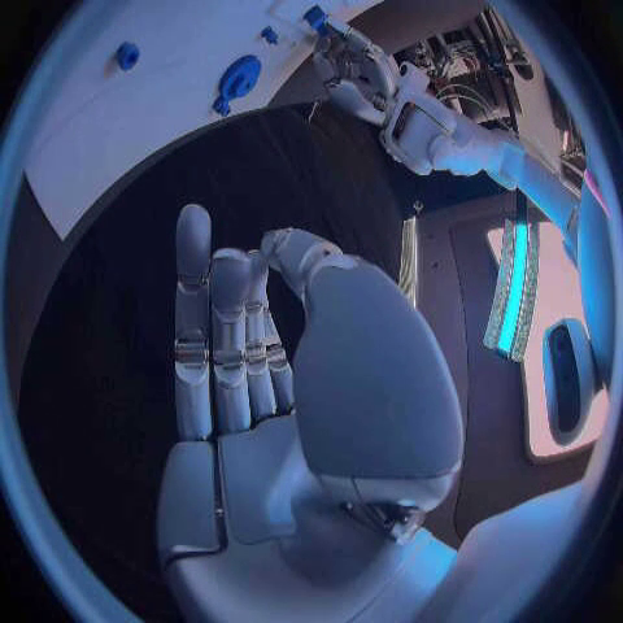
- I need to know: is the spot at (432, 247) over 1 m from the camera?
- Yes
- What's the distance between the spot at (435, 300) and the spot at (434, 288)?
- 0.14 m
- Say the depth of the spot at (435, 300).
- 1.51 m
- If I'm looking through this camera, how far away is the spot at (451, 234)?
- 1.67 m
